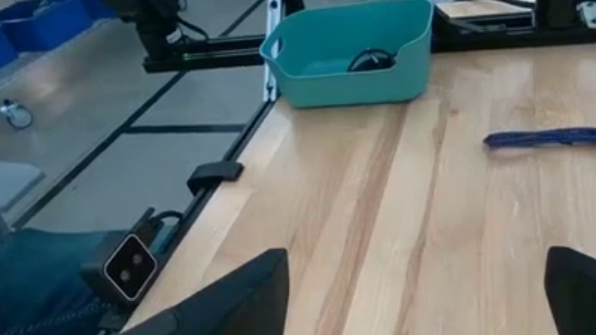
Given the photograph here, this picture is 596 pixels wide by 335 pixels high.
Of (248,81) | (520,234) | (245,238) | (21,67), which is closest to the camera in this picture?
(520,234)

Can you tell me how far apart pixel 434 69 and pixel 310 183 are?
24.0 cm

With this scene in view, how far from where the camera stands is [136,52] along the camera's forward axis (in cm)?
334.0

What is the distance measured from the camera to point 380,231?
1.307ft

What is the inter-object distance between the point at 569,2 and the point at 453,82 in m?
0.173

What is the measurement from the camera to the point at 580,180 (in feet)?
1.239

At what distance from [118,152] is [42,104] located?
96.3 centimetres

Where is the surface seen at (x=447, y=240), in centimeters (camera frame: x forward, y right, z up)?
(37.0, 11.9, -5.8)

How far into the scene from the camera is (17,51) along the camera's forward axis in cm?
286.0

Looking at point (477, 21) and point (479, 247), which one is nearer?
point (479, 247)

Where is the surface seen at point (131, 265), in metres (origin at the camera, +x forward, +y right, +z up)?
(0.408, -0.131, -0.080)

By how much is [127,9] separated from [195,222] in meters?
0.396

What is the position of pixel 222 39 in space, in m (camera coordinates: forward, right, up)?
(0.792, -0.115, 0.201)

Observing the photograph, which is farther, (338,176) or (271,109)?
(271,109)

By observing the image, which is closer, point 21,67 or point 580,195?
point 580,195

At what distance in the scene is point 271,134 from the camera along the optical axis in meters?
0.568

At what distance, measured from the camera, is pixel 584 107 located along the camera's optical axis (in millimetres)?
454

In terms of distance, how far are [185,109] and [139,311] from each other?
2.196 meters

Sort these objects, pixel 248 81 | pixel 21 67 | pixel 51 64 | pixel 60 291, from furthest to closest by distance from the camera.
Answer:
pixel 51 64 → pixel 21 67 → pixel 248 81 → pixel 60 291

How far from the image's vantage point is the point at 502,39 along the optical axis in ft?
1.921

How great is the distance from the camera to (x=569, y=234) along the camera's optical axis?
1.112ft

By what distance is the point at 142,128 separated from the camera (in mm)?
2464

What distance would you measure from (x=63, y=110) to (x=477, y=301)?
2.915 metres
